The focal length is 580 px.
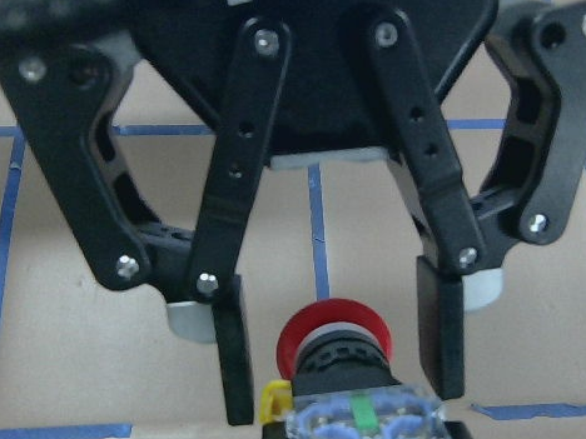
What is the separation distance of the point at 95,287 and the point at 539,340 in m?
0.332

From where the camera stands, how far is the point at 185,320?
14.9cm

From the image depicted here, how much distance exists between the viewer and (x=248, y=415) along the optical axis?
0.160 metres

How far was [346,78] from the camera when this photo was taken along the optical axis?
13.1 cm

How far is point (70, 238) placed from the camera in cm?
44.9

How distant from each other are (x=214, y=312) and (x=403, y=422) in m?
0.054

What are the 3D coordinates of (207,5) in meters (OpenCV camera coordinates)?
(-0.018, -0.045, 0.125)

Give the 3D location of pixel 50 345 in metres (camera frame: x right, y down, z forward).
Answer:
(-0.171, 0.090, 0.416)

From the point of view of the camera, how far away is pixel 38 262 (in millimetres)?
441

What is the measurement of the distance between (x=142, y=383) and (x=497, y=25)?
351 millimetres

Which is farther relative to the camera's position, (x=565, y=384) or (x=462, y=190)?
(x=565, y=384)

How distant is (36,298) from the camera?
43.0cm

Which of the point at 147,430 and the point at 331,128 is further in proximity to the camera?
the point at 147,430

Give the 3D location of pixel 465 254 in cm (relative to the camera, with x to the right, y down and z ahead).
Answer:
(4.4, 0.9, 14.6)

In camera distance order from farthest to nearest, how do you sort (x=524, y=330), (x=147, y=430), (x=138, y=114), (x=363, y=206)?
(x=138, y=114) > (x=363, y=206) > (x=524, y=330) > (x=147, y=430)

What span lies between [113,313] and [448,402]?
25.0cm

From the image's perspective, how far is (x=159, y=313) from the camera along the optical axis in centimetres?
42.6

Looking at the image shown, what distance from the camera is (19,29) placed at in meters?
0.120

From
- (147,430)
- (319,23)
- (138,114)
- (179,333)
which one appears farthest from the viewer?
(138,114)

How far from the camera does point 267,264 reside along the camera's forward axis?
44.2cm

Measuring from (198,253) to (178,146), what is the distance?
35.6 cm

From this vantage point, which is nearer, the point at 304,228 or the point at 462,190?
the point at 462,190
